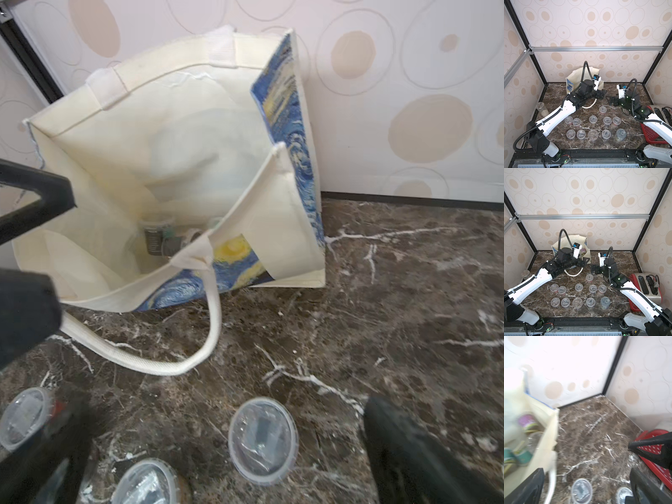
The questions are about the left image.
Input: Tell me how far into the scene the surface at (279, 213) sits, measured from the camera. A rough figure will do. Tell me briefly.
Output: 28 cm from the camera.
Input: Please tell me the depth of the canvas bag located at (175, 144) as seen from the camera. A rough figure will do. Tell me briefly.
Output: Approximately 41 cm.
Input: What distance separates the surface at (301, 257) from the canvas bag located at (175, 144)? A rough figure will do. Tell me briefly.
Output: About 24 cm, straight-line.
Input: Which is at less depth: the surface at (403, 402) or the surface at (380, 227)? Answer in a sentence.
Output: The surface at (403, 402) is nearer.
